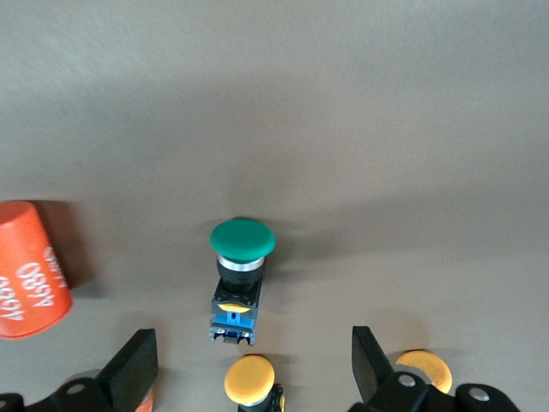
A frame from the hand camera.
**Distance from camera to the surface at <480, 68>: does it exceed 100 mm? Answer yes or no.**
yes

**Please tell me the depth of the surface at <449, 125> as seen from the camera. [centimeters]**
17.9 cm

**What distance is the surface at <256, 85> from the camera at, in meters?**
0.177 m

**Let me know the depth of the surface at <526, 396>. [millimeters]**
266 mm

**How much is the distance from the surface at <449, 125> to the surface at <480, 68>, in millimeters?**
30 mm

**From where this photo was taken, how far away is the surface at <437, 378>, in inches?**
9.2 in

